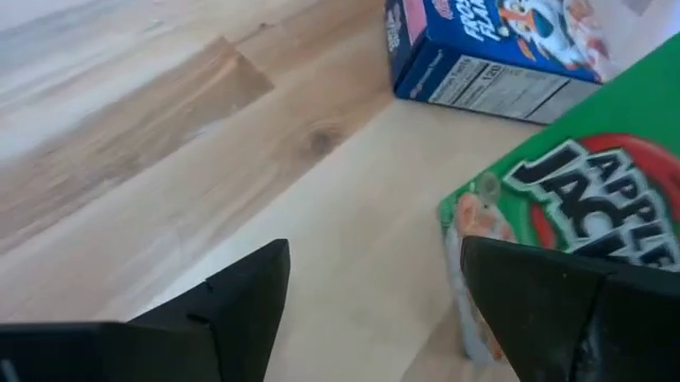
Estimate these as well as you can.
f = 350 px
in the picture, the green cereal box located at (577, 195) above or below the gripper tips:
Above
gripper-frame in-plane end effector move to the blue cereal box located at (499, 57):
Right 6.6 centimetres; up 6.1 centimetres
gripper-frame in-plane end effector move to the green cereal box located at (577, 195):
Right 5.8 centimetres; up 2.1 centimetres
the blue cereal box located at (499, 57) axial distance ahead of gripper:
8.3 centimetres
